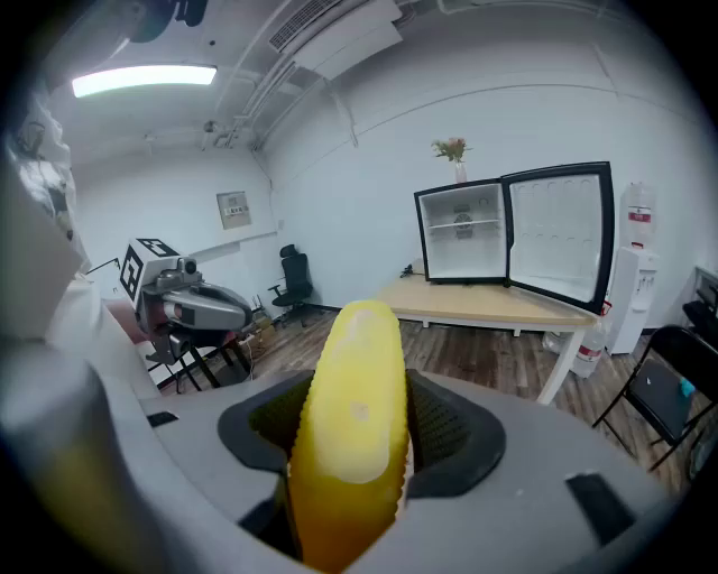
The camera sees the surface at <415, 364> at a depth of 1.280 m.
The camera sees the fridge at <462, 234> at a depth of 0.861 m.
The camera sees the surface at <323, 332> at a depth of 2.127 m.
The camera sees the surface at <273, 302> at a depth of 2.358 m.
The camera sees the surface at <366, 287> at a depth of 2.115 m.
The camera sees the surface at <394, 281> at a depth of 1.080 m.
